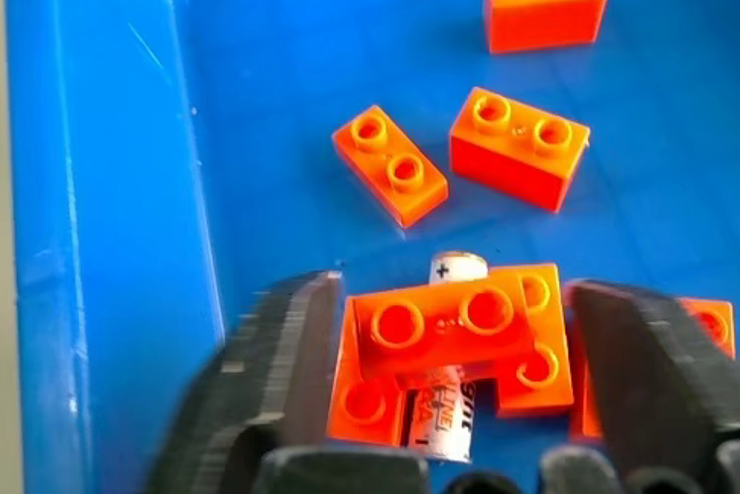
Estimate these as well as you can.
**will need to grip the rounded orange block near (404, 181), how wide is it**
1.6 cm.

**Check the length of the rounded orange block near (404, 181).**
3.0 cm.

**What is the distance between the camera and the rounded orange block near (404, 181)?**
14.6 cm.

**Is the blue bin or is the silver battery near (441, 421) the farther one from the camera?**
The blue bin.

